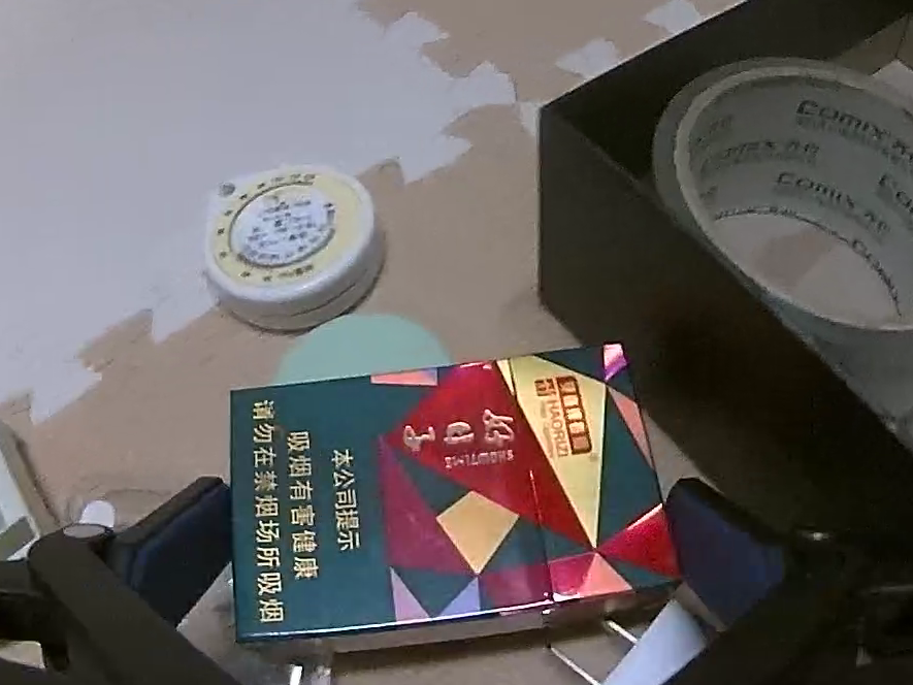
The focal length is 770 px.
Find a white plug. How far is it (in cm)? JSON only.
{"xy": [649, 663], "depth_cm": 13.3}
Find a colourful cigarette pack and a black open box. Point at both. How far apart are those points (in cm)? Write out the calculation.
Colourful cigarette pack: at (453, 488), depth ~ 13.8 cm
Black open box: at (659, 220), depth ~ 13.9 cm
Gap across the image ~ 6.2 cm
Depth gap = 13.9 - 13.8 = 0.1 cm
Total distance = sqrt(gap across the image**2 + depth gap**2) = sqrt(6.2**2 + 0.1**2) = 6.2 cm
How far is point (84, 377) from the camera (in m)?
0.211
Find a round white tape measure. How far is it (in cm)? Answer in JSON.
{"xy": [293, 246], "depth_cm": 20.7}
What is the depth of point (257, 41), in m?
0.290
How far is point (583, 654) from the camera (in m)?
0.159
